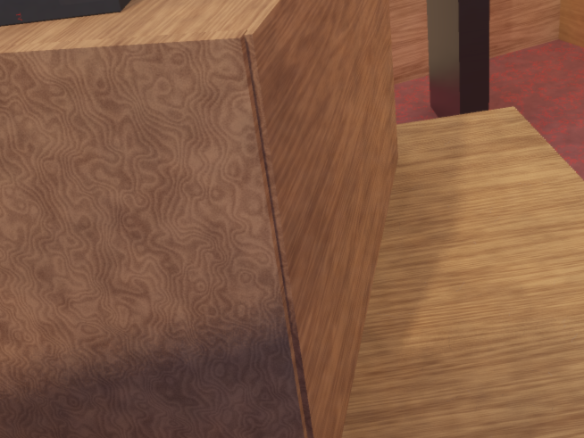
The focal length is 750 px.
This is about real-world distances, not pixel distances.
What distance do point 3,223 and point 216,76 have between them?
14.5 cm

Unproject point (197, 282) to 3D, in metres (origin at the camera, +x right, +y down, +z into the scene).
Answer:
(-0.046, 0.031, 0.365)

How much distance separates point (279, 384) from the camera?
39.0 centimetres

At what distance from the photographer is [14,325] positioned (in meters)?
0.409

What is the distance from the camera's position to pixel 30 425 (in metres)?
0.453

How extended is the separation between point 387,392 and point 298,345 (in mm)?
169

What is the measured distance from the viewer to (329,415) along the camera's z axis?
45.4 centimetres

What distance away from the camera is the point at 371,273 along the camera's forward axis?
0.631 metres

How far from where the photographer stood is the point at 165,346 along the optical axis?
0.393m

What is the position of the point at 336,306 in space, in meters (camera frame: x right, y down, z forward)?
(0.028, 0.055, 0.476)

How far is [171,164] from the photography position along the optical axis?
1.091ft

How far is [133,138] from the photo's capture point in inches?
12.97

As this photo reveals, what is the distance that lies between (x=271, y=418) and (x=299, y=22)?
0.683 ft

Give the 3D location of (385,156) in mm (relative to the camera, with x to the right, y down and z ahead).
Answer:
(89, -60, 718)

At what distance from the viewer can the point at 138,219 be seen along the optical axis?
1.157 ft
